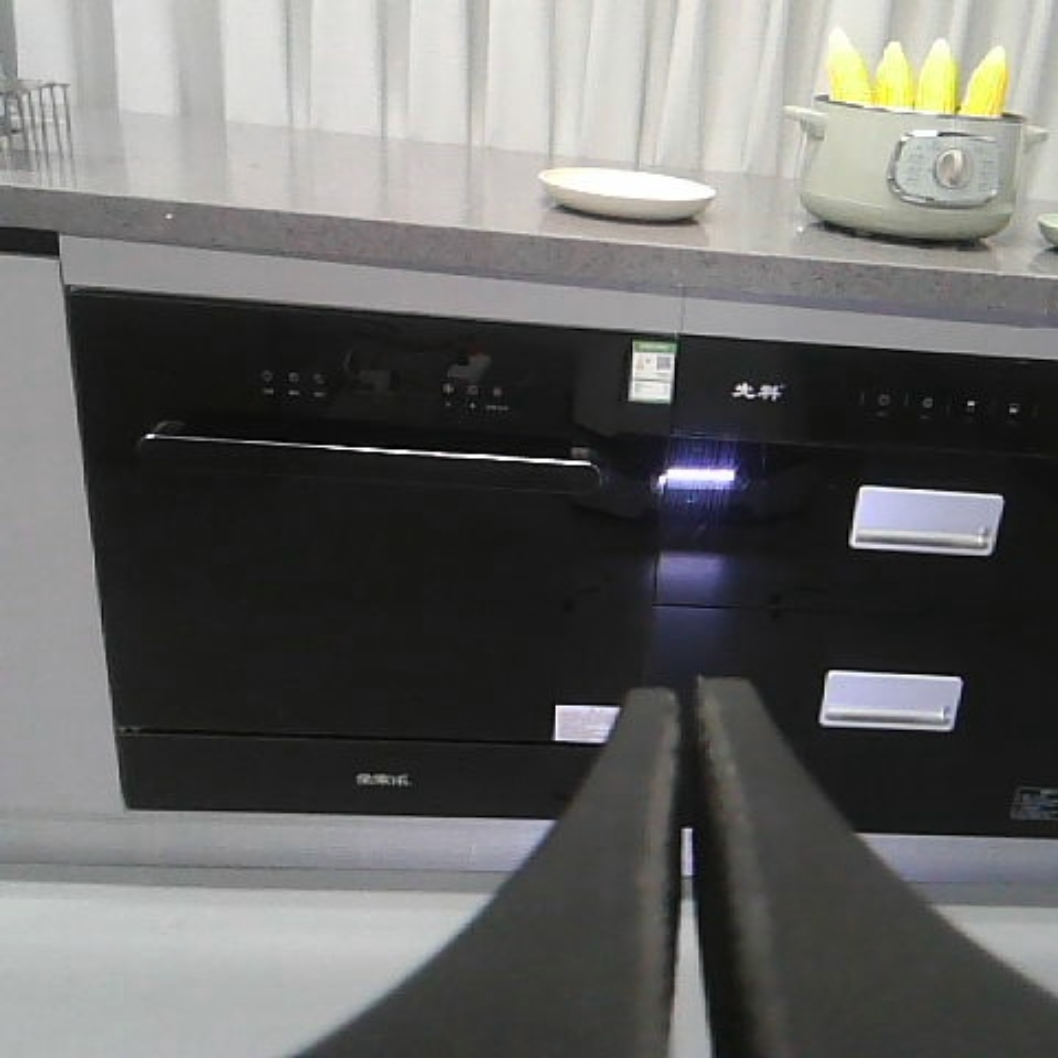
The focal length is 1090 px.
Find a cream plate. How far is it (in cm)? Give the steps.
Pixel: (596, 197)
Edge pixels: (544, 188), (709, 200)
Span in pixels = sqrt((709 - 544)**2 + (200 - 188)**2) = 165 px
Real span ~ 17.4 cm
Depth = focal length * real span / span in pixels = 1090 * 17.4 / 165 = 114.9 cm
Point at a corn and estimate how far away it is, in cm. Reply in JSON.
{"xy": [937, 82], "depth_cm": 127.8}
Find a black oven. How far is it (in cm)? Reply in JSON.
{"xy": [404, 545], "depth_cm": 116.2}
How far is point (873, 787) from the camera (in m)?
1.348
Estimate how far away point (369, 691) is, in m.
1.231
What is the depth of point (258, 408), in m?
1.095
